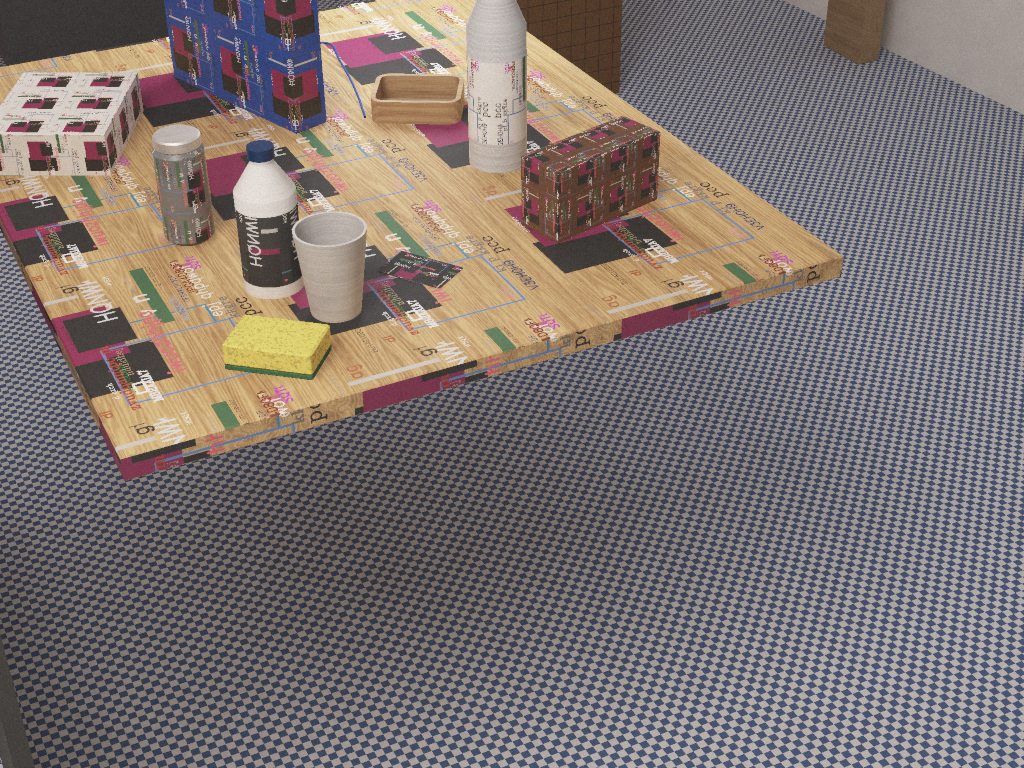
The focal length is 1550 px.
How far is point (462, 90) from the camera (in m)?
2.160
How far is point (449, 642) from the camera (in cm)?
245.7
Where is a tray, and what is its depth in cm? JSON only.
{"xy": [418, 99], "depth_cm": 220.0}
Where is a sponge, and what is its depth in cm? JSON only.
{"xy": [277, 347], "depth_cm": 160.8}
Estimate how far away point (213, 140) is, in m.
2.100
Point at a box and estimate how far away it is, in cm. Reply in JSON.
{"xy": [589, 178], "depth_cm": 184.1}
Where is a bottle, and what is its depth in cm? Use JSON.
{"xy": [267, 225], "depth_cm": 169.9}
